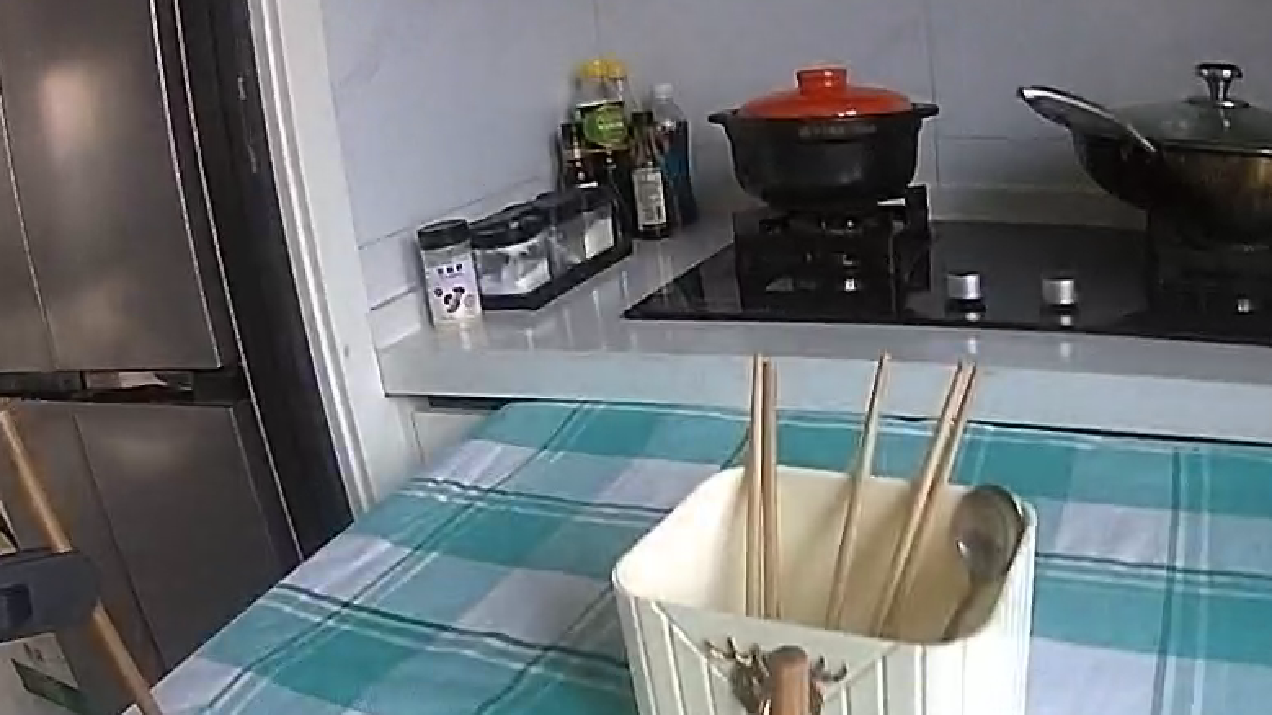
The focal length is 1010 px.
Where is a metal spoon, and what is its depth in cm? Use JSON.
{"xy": [983, 521], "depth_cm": 45.3}
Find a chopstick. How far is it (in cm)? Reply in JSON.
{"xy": [902, 559], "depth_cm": 47.1}
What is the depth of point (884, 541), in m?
0.48
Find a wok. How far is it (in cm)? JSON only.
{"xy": [1210, 160], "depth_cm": 82.2}
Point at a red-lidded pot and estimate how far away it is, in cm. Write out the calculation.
Position in the image: (830, 139)
Edges: (727, 137), (918, 137)
Apparent size = 918 - 727 = 191 px
Real size ≈ 20.8 cm
Depth = focal length × real size / apparent size = 1010 × 20.8 / 191 = 110.0 cm
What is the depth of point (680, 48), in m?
1.33
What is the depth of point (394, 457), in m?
1.03
